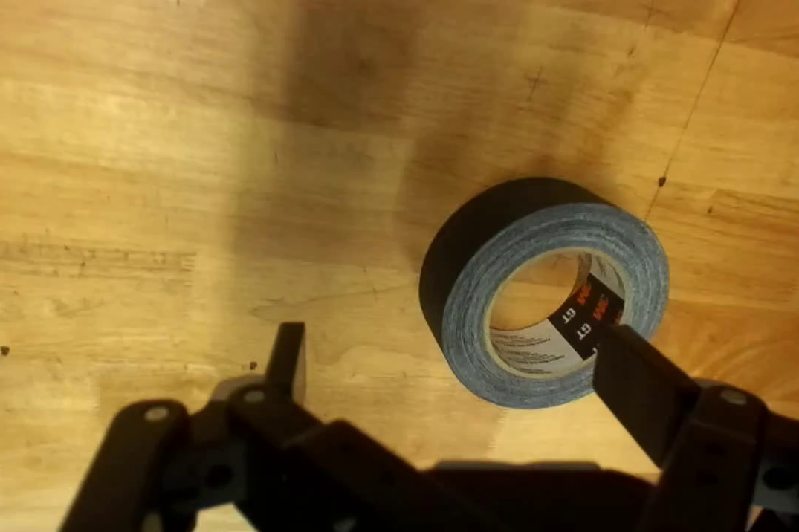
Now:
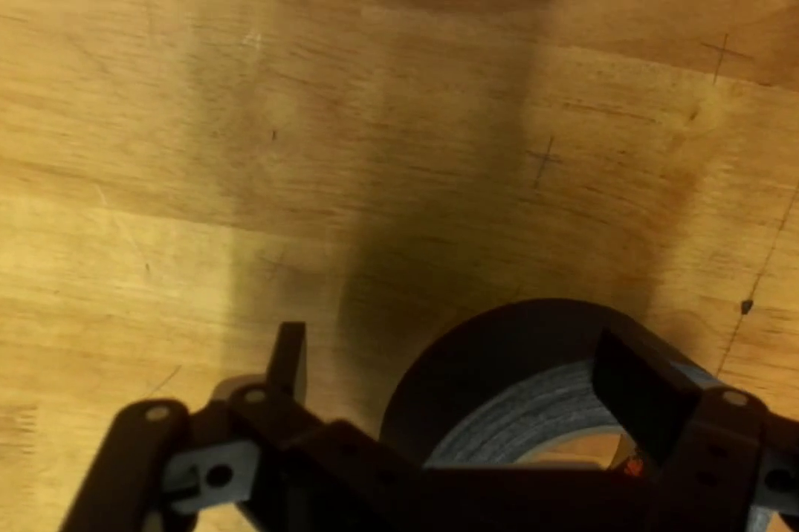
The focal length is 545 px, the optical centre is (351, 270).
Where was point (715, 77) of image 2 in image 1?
[645, 27]
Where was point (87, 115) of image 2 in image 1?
[243, 52]
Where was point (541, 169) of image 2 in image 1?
[533, 88]
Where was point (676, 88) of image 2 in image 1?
[621, 33]
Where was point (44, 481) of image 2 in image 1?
[197, 306]
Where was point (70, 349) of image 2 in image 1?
[221, 213]
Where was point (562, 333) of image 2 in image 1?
[544, 194]
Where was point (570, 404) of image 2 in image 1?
[549, 233]
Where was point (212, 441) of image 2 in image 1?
on the gripper
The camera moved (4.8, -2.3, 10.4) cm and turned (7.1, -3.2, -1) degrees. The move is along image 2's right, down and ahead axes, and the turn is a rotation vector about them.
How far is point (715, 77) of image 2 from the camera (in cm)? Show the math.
In image 1: (645, 27)
Lens distortion: small
Corrected for the turn = (645, 27) rotated by (-7.1, 3.2, 1) degrees = (674, 103)
Shift in x = 674 - 715 = -41 px
Pixels from centre = 674 - 351 = 323 px
Depth = (focal length * move right - pixels from centre * move ahead) / shift = (545 * 4.8 - 323 * 10.4) / (-41) = (2616 - 3359.2) / (-41) = -743.2 / (-41) = 18.1 cm
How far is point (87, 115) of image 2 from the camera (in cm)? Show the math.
In image 1: (243, 52)
Lens distortion: small
Corrected for the turn = (243, 52) rotated by (-7.1, 3.2, 1) degrees = (281, 127)
Shift in x = 281 - 87 = 194 px
Pixels from centre = 281 - 351 = -70 px
Depth = (focal length * move right - pixels from centre * move ahead) / shift = (545 * 4.8 - (-70) * 10.4) / 194 = (2616 - (-728)) / 194 = 3344 / 194 = 17.2 cm
